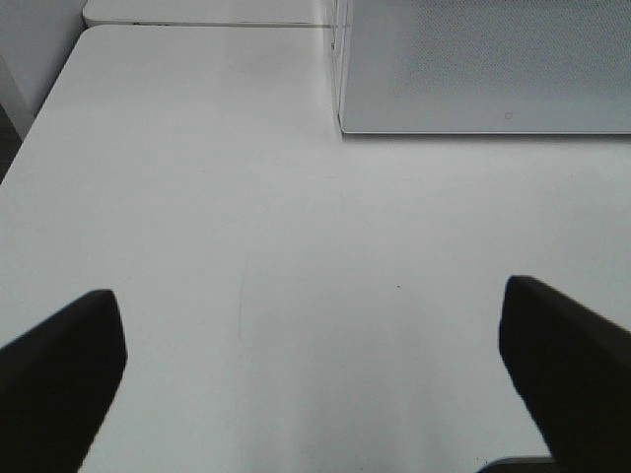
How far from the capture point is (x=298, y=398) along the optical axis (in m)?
0.362

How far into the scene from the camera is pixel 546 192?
0.502 metres

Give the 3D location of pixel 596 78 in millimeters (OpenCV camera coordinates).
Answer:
(280, -135, 486)

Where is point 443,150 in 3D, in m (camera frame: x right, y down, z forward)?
(0.144, -0.072, 0.541)

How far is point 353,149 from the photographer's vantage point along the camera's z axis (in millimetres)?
540

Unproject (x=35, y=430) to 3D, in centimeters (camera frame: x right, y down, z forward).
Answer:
(-4.9, 3.8, 8.6)

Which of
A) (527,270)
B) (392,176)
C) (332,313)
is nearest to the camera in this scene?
(332,313)

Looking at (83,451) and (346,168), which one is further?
(346,168)

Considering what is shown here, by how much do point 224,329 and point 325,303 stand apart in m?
0.087

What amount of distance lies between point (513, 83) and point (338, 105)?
7.06 inches

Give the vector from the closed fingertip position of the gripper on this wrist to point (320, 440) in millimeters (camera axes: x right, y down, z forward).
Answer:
(5, 127, 223)

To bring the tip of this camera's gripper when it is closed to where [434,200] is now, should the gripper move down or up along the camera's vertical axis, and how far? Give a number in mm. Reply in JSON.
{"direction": "up", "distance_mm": 46}

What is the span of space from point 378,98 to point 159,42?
34.8cm

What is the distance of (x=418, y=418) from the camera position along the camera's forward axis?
0.356 meters

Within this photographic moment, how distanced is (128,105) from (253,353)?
1.162ft

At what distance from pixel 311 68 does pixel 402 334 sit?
386 millimetres

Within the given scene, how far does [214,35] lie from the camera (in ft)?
2.249

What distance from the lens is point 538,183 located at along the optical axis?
0.511 m

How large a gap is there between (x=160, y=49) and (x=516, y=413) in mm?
594

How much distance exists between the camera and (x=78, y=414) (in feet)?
0.330

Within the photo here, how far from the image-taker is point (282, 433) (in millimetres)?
347

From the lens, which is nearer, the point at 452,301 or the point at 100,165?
the point at 452,301

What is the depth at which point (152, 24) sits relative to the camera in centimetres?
70.3

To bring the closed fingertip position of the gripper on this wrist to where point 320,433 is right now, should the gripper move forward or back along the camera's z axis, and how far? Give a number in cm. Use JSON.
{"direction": "forward", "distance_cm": 22.7}

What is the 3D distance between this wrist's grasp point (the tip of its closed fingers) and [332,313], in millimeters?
292

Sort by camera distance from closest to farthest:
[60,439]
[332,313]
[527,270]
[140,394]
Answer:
[60,439] < [140,394] < [332,313] < [527,270]

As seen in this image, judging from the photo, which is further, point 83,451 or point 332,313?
point 332,313
